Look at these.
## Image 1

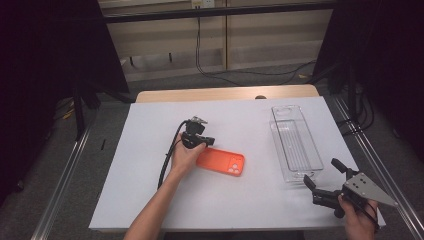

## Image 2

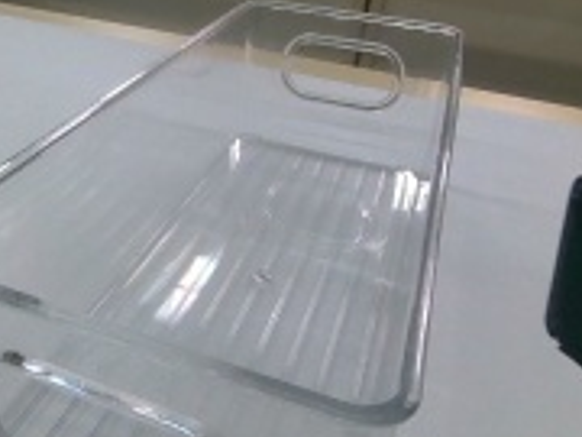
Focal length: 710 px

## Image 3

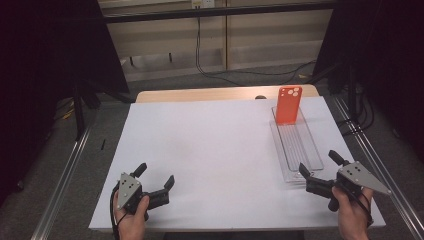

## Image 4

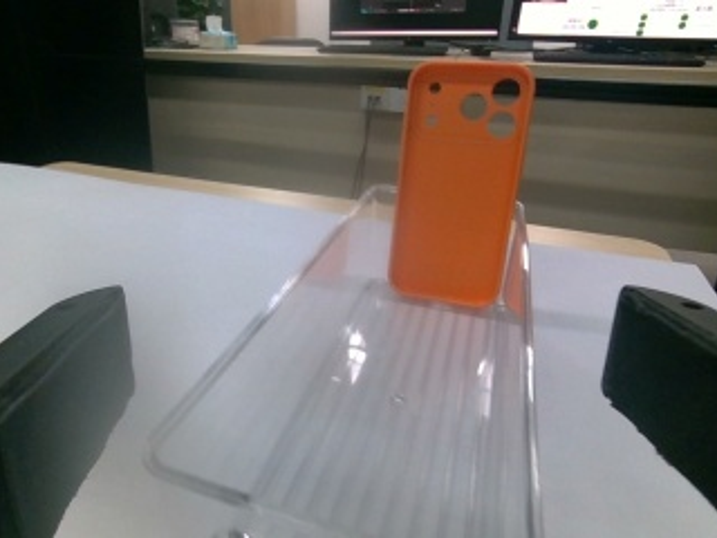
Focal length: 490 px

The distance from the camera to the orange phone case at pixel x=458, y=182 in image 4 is 0.320 m.
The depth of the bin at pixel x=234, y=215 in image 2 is 0.300 m.
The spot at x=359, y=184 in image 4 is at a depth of 1.611 m.
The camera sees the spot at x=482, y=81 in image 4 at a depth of 0.304 m.
